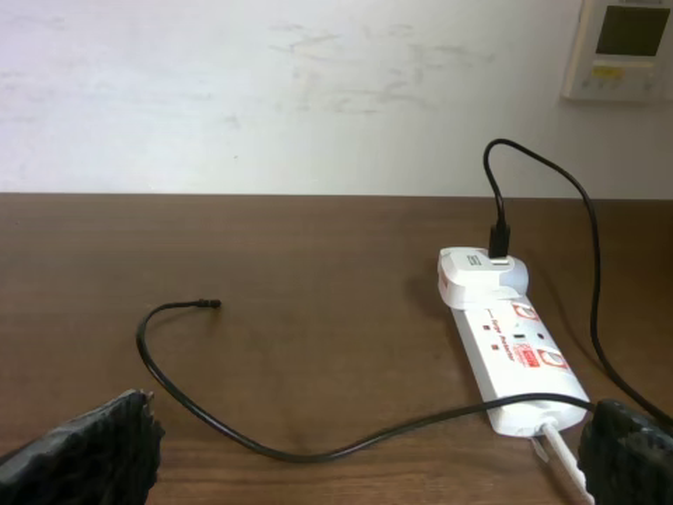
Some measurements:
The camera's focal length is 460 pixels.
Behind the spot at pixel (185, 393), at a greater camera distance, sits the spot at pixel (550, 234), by 0.214 m.
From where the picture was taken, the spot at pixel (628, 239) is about 0.529 m away.
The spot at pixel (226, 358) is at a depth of 0.352 m.
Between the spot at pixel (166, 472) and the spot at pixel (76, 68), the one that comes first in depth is the spot at pixel (166, 472).
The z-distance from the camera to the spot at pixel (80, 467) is 0.075 m.
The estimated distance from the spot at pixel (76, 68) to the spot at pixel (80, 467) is 0.585 m.
